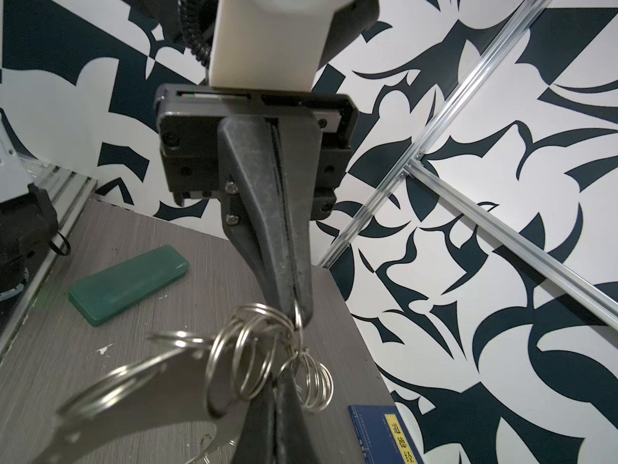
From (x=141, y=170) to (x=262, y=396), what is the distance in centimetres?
66.2

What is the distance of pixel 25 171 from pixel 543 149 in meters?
0.864

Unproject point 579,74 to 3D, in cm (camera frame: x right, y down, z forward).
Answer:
(51.8, -28.6, 58.9)

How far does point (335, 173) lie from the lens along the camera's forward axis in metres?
0.159

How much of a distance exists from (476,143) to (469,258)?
0.888 feet

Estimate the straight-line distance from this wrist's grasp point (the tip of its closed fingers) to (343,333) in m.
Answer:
0.655

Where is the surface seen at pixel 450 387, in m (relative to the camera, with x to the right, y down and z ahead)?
(0.296, 0.312, 0.598)

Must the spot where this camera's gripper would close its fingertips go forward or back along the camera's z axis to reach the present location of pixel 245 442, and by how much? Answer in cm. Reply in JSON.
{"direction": "back", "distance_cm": 3.0}

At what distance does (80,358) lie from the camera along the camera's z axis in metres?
0.309

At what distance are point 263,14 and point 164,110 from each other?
52 millimetres

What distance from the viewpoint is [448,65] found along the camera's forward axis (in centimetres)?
70.6

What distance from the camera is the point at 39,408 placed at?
254 millimetres

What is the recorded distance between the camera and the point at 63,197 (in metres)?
0.467

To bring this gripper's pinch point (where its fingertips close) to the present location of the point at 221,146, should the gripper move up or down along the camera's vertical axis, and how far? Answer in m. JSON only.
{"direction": "up", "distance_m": 0.086}

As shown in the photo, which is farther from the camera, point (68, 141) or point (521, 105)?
point (521, 105)

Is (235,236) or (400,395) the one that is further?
(400,395)

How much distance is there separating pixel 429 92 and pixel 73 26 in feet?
2.584

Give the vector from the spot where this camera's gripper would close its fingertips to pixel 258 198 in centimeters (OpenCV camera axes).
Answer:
(-0.6, -6.3, 0.7)

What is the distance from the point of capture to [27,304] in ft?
1.013

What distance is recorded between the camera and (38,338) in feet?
0.966

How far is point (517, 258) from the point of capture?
0.576m

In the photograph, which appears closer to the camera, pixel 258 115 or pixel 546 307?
pixel 258 115

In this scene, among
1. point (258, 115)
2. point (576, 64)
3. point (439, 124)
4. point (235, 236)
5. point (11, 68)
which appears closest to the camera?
point (258, 115)

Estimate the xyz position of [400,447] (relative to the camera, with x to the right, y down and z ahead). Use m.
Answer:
(0.173, 0.390, 0.526)

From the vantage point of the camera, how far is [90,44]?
16.80 inches

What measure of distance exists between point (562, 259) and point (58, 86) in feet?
3.208

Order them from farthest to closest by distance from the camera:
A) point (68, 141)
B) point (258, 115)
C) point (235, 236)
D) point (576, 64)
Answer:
point (576, 64), point (68, 141), point (235, 236), point (258, 115)
